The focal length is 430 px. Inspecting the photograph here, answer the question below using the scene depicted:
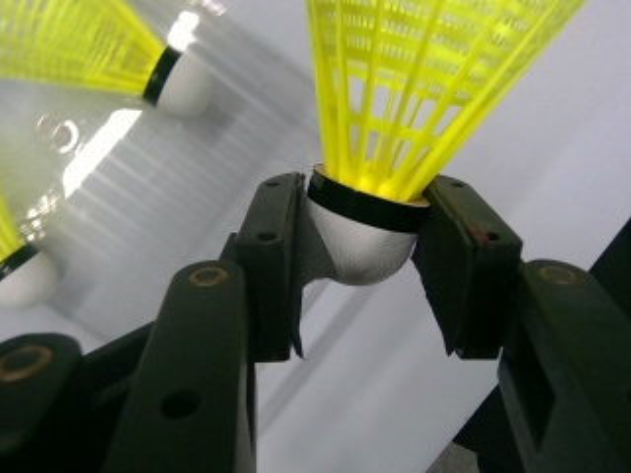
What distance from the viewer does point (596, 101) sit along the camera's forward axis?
8.33 inches

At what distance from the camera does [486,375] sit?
0.737 ft

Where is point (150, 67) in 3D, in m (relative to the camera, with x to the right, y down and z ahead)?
(-0.066, -0.068, 0.176)

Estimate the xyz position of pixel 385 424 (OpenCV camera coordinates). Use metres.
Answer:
(0.038, 0.101, 0.226)

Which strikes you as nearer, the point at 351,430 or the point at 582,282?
the point at 582,282

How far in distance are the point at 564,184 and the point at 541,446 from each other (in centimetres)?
18.9

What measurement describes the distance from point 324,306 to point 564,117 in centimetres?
15.7

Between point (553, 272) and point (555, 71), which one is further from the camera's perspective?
point (555, 71)

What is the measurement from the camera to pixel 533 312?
0.225ft

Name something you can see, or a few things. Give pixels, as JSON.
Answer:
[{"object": "yellow shuttlecock", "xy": [385, 109]}]

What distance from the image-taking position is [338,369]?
22.3 cm

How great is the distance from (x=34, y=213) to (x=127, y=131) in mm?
60

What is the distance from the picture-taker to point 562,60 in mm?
209

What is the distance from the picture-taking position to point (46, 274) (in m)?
0.195

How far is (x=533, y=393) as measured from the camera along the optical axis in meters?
0.070

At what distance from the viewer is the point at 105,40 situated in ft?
0.547

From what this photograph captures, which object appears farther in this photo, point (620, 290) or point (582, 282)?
point (620, 290)

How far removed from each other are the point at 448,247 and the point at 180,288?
5.2cm
